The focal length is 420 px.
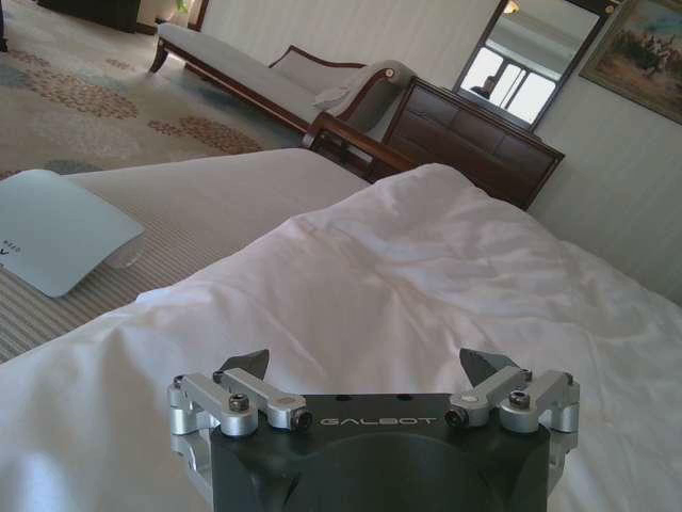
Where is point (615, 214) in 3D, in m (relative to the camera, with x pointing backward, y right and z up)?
(-3.065, 1.992, 0.343)

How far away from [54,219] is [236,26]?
3.620 meters

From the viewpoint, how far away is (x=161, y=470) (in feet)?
0.701

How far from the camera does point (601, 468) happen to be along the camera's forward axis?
40.2cm

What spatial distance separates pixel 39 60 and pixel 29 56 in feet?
0.157

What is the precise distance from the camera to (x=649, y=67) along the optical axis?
275.7cm

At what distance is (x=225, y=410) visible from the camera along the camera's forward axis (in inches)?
4.98

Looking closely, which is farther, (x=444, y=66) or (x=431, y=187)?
(x=444, y=66)

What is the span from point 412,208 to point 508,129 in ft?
7.352

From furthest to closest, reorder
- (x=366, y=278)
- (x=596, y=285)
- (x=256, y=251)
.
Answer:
(x=596, y=285) → (x=366, y=278) → (x=256, y=251)

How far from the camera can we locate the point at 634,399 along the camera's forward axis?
0.572m

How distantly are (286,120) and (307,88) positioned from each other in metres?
0.535

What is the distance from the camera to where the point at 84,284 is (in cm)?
53.5

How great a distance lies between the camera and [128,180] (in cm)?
81.9

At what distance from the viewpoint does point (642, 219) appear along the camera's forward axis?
3016 mm

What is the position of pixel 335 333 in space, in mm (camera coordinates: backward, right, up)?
(-381, -8, -65)

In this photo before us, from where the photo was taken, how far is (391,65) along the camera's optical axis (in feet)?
8.703

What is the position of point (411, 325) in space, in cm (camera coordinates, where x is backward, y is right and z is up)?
(-48.2, 7.8, -7.3)

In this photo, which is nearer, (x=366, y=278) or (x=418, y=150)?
(x=366, y=278)

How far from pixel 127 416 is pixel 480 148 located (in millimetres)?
2939

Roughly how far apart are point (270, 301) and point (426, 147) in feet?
9.209

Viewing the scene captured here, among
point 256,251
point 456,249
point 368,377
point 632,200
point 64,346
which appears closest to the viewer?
point 64,346

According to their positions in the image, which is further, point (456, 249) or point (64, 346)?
point (456, 249)
